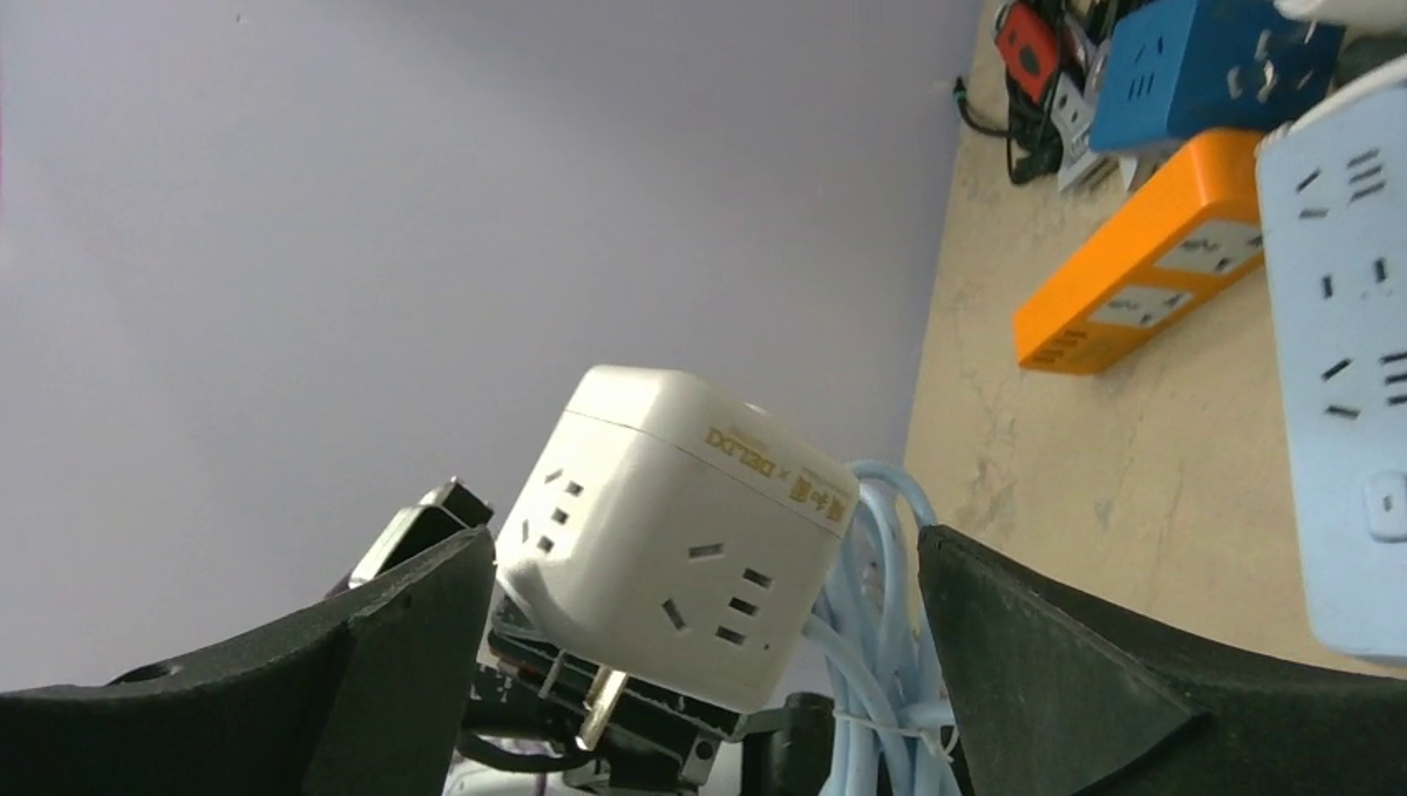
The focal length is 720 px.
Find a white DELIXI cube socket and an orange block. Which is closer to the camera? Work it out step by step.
White DELIXI cube socket: at (676, 523), depth ≈ 14.0 cm
Orange block: at (1175, 247), depth ≈ 29.0 cm
Comparison: 14.0 < 29.0
Closer: white DELIXI cube socket
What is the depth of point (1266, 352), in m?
0.287
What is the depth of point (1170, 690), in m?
0.064
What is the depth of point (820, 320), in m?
0.717
